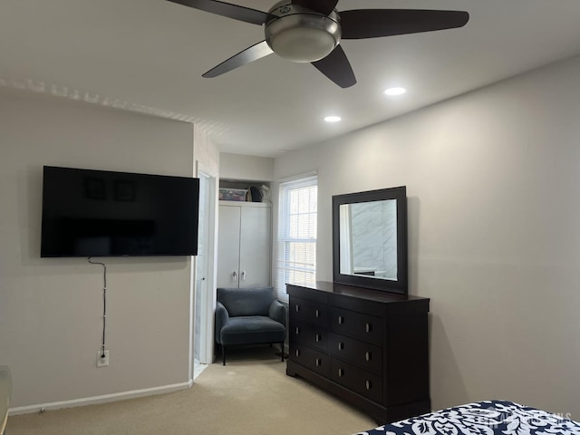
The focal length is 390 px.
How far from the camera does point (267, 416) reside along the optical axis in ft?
10.5

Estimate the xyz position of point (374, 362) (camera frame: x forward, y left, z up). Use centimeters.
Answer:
(311, -67, -114)

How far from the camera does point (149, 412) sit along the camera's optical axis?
3.24m

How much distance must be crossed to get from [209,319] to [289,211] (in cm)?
177

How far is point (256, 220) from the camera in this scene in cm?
553

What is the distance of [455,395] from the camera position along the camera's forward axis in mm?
2996

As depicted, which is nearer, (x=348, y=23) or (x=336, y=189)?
(x=348, y=23)

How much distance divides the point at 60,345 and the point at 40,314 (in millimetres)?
314

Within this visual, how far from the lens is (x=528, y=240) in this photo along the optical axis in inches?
103

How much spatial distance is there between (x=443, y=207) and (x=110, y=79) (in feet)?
8.89

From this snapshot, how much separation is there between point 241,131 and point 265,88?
1279 mm

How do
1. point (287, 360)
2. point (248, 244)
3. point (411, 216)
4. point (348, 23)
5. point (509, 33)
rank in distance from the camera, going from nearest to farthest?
point (348, 23)
point (509, 33)
point (411, 216)
point (287, 360)
point (248, 244)

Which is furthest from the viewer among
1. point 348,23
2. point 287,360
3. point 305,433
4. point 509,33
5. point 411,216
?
point 287,360

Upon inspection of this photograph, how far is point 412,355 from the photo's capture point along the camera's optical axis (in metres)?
3.12

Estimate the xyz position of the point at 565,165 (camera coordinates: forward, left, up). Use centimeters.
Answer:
(244, -170, 32)

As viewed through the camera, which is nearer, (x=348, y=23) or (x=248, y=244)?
(x=348, y=23)

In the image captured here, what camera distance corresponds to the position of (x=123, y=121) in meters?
3.62

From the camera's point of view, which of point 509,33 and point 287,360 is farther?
point 287,360

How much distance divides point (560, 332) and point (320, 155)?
2969 millimetres

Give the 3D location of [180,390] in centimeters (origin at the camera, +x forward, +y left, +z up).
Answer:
(374, 103, -164)

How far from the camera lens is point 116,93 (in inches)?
123

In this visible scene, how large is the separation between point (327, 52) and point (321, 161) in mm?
3103

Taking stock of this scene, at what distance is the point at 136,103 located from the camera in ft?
11.0
